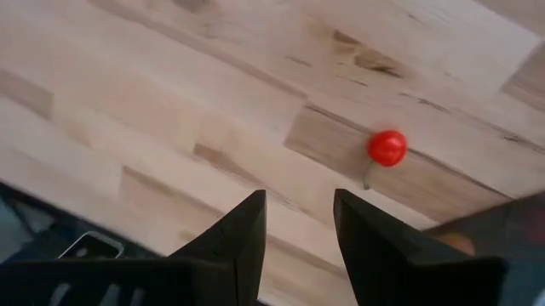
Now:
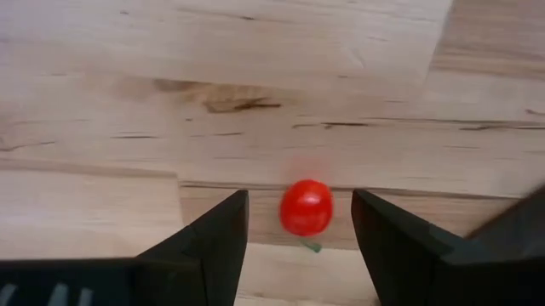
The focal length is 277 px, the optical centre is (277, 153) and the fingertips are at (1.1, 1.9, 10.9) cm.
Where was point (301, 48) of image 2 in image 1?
[433, 47]
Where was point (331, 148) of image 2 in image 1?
[416, 117]
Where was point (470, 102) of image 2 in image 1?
[514, 120]
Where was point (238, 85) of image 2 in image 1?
[384, 55]
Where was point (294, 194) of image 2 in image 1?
[383, 136]
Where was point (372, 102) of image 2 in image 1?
[456, 97]
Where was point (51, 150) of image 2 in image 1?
[237, 48]
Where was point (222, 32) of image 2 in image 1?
[394, 19]
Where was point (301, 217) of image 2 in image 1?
[381, 152]
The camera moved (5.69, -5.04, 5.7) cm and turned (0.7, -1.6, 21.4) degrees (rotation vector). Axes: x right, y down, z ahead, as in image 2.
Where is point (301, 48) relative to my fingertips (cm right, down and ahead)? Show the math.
Same point in image 1: (433, 47)
Lens distortion: small
Without the rotation = (433, 47) rotated by (-0.7, 1.6, -21.4) degrees = (393, -2)
Shift in x = 393 - 301 = 92 px
Pixels from centre = 393 - 277 = 116 px
Depth = (focal length × move right - pixels from centre × move ahead) / shift = (277 × 5.69 - 116 × 5.7) / 92 = (1576.13 - 661.2) / 92 = 914.93 / 92 = 9.9 cm
Right of the camera = (x - centre x) × depth / focal length = (301 - 277) × 9.9 / 277 = 0.9 cm
Down from the camera = (y - centre y) × depth / focal length = (48 - 153) × 9.9 / 277 = -3.8 cm
From the fingertips = (right, down, depth) - fingertips = (0.9, -3.8, 9.9) - (1.1, 1.9, 10.9) = (-0.2, -5.7, -1.0) cm
Would closing now pinch that exact spot? no
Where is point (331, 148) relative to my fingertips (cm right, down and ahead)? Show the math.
Same point in image 1: (416, 117)
Lens distortion: small
Without the rotation = (416, 117) rotated by (-0.7, 1.6, -21.4) degrees = (403, 70)
Shift in y = 70 - 148 = -78 px
Pixels from centre = 70 - 153 = -83 px
Depth = (focal length × move down - pixels from centre × move ahead) / shift = (277 × (-5.04) - (-83) × 5.7) / (-78) = (-1396.08 - (-473.1)) / (-78) = -922.98 / (-78) = 11.8 cm
Right of the camera = (x - centre x) × depth / focal length = (331 - 277) × 11.8 / 277 = 2.3 cm
Down from the camera = (y - centre y) × depth / focal length = (148 - 153) × 11.8 / 277 = -0.2 cm
From the fingertips = (right, down, depth) - fingertips = (2.3, -0.2, 11.8) - (1.1, 1.9, 10.9) = (1.2, -2.1, 0.9) cm
Would closing now pinch that exact spot? no
